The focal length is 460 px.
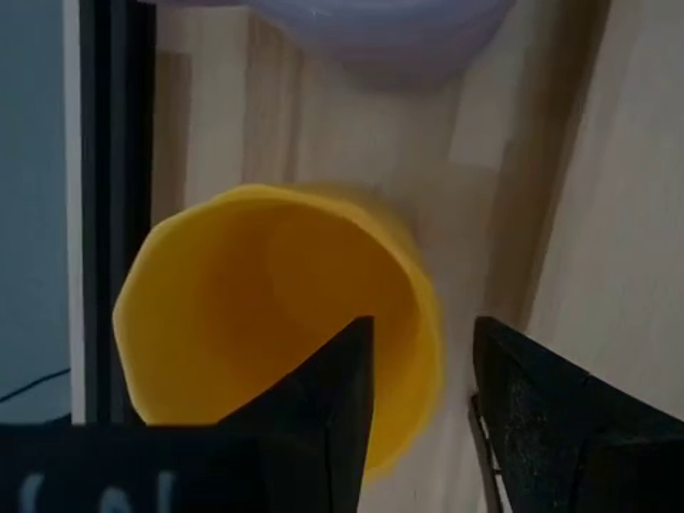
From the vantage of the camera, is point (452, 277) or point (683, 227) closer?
point (683, 227)

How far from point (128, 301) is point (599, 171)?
0.422ft

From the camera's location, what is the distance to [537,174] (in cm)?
17.1

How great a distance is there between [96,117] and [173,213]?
0.046 meters

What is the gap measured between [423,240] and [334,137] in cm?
5.3

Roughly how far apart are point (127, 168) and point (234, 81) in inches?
2.22

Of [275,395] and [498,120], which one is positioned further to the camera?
[498,120]

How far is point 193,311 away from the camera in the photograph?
0.441 ft

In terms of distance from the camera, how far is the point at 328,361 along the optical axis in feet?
0.264

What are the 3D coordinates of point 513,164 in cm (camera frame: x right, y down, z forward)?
(6.6, -3.5, 17.1)

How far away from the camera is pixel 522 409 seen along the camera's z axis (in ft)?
0.248

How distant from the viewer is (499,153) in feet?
0.558

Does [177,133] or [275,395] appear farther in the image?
[177,133]

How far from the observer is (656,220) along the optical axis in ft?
0.413

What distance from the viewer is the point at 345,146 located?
0.176 meters

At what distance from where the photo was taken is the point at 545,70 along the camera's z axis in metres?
0.161

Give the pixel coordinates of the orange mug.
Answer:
[260,314]

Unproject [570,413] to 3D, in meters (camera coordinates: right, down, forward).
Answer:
(0.032, 0.022, 0.060)
